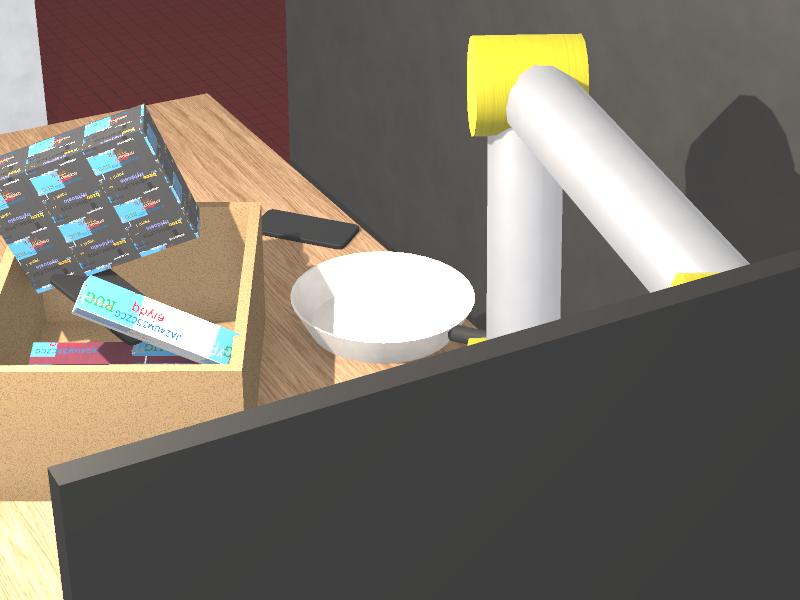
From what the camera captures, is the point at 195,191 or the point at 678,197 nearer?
the point at 678,197

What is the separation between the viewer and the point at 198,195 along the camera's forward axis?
2501 millimetres

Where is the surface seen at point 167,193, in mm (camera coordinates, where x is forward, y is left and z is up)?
(1946, 273, 125)

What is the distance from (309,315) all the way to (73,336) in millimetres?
306

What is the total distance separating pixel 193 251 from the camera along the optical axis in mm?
2123

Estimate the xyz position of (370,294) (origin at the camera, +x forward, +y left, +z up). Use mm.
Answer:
(2236, 40, 7)

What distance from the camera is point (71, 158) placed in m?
1.91

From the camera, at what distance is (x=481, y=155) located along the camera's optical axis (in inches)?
93.42

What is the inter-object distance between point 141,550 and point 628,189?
648mm

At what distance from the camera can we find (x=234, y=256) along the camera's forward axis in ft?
6.98

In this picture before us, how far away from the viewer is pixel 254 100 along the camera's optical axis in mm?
4977

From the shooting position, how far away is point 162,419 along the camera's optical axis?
1787mm

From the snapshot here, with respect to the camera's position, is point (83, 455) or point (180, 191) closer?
point (83, 455)

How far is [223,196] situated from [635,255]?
118.0 centimetres

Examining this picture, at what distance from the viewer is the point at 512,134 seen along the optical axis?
166.9 centimetres

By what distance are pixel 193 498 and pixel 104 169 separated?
100.7 centimetres

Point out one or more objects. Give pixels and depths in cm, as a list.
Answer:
- phone (308, 229): 239.0 cm

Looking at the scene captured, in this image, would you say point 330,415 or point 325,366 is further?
point 325,366
